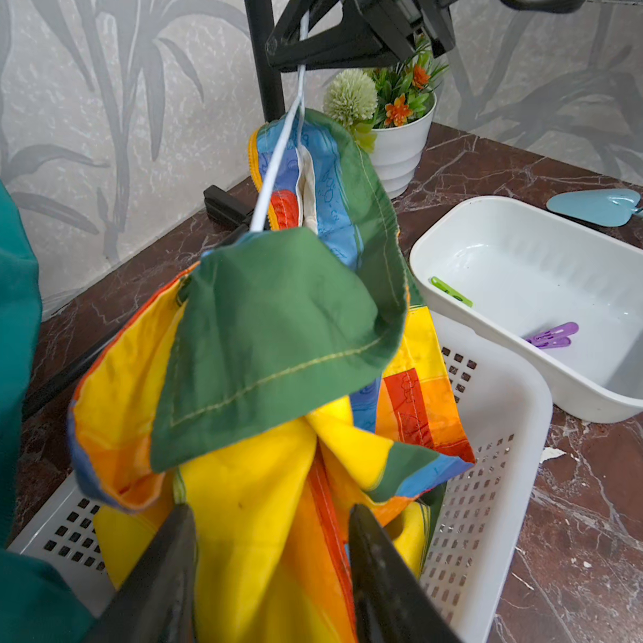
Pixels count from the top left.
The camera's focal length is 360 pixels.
The side-to-side move that centers the gripper on the glossy purple clothespin at 554,338 is 281 millimetres right.
Measured from the fingertips, the white basket at 500,387 is 248 millimetres away.
To be level with the glossy purple clothespin at 554,338, the gripper must still advance 254 millimetres.
